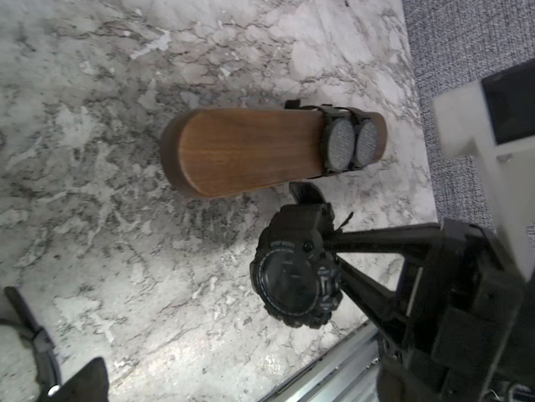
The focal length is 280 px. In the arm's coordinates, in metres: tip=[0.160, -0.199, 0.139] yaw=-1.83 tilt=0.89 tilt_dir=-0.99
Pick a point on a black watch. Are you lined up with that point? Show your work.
Black watch: at (295, 273)
Going straight down, the gripper lands at: (122, 313)
Gap right in the image ≈ 0.057 m
Gap up in the image ≈ 0.028 m
Image right, in the arm's axes = (cos(yaw), sin(yaw)) = (cos(-1.83), sin(-1.83)) = (-0.256, -0.967)
Image up, in the arm's axes = (-sin(yaw), cos(yaw)) = (0.967, -0.256)
Move = gap right × image right + gap up × image up = 0.057 × (-0.256, -0.967) + 0.028 × (0.967, -0.256) = (0.012, -0.062) m
Target = tip + move = (0.160, -0.199) + (0.012, -0.062) = (0.172, -0.261) m
Distance to move = √(0.012² + (-0.062)²) = 0.063 m
Lined up (within 0.02 m)? 0.063 ≥ 0.02, so no
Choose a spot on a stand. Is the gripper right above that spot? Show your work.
Stand: at (244, 153)
Going straight down, the gripper lands at: (122, 313)
Gap right in the image ≈ 0.041 m
Gap up in the image ≈ 0.094 m
Image right, in the arm's axes = (cos(yaw), sin(yaw)) = (cos(-1.83), sin(-1.83)) = (-0.256, -0.967)
Image up, in the arm's axes = (-sin(yaw), cos(yaw)) = (0.967, -0.256)
Move = gap right × image right + gap up × image up = 0.041 × (-0.256, -0.967) + 0.094 × (0.967, -0.256) = (0.080, -0.064) m
Target = tip + move = (0.160, -0.199) + (0.080, -0.064) = (0.240, -0.263) m
Distance to move = √(0.080² + (-0.064)²) = 0.102 m
Lined up (within 0.02 m)? 0.102 ≥ 0.02, so no
